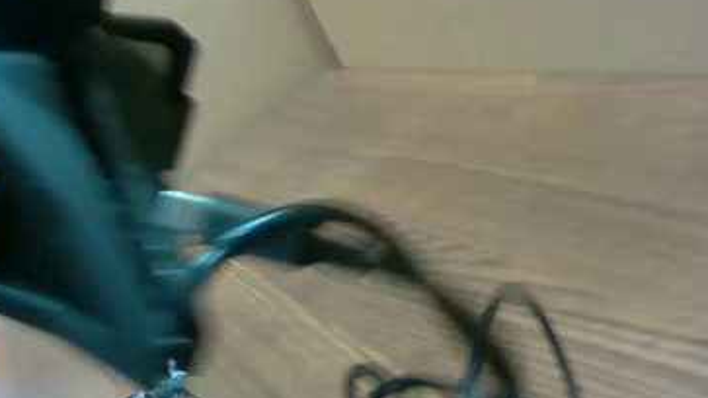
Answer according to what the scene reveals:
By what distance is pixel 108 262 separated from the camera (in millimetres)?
128

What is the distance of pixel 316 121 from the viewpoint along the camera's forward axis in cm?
94.2

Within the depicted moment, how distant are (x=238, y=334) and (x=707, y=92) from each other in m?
0.471

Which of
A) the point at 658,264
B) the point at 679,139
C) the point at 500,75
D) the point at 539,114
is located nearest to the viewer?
the point at 658,264

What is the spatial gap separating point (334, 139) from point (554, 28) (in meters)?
0.323

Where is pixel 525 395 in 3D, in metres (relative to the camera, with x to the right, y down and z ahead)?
(0.107, 0.122, 0.396)

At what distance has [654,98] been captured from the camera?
0.578 metres

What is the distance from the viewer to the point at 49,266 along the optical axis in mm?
143

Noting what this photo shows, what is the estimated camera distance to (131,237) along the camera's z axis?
13.4 centimetres

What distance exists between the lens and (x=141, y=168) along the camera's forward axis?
0.475 feet

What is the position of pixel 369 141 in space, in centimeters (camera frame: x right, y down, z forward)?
(1.9, -7.2, 79.7)

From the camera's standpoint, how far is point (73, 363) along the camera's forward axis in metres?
0.718

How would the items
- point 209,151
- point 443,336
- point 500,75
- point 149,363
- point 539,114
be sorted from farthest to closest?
point 209,151
point 500,75
point 539,114
point 443,336
point 149,363

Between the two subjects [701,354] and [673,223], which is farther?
[673,223]

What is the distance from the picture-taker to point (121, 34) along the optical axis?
0.589 feet

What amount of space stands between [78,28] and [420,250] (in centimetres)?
43.4

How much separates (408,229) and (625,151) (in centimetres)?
20.2

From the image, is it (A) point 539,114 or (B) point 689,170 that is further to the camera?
(A) point 539,114

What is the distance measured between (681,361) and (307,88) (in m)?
0.830

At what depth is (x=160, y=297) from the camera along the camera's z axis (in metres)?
0.130

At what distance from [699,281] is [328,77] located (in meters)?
0.778

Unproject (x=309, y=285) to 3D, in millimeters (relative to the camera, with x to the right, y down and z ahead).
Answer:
(-43, 83, 611)

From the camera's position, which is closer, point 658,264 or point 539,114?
point 658,264
